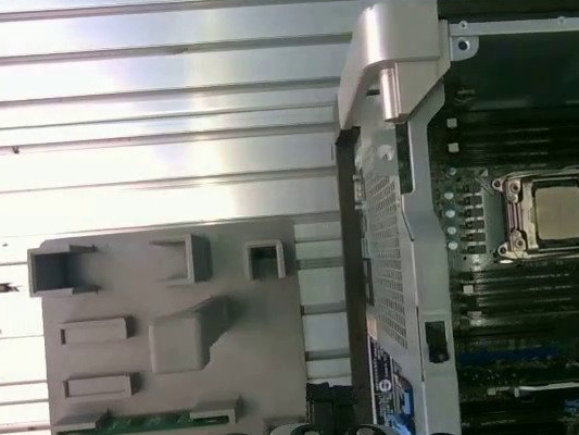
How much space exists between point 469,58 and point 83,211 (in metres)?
0.323

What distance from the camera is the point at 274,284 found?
1.197ft

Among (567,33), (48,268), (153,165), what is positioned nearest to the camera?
(567,33)

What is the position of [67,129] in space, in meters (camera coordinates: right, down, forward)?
(-0.194, -0.076, 0.385)

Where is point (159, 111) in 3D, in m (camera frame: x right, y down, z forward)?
(-0.114, -0.093, 0.385)

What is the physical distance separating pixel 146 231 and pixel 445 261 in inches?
10.13

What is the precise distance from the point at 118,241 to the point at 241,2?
23.6 cm

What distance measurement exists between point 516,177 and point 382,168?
0.193m

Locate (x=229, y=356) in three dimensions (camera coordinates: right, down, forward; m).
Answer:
(-0.050, 0.117, 0.359)

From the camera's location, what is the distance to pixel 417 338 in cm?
20.5

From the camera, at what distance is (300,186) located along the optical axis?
37.8 centimetres

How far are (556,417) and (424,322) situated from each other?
240mm

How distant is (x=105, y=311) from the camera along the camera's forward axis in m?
0.362

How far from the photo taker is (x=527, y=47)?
23.7cm

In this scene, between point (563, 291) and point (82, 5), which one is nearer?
point (563, 291)

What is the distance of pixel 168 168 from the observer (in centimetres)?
38.0

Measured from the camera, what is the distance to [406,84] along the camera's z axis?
0.707 feet

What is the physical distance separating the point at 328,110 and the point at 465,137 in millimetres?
119

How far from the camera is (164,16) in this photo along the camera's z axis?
15.44 inches

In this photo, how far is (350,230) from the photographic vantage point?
35.6cm

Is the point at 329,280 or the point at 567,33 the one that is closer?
the point at 567,33

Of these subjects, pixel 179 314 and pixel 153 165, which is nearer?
pixel 179 314

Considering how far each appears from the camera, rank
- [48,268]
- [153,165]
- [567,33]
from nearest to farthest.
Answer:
[567,33] < [48,268] < [153,165]
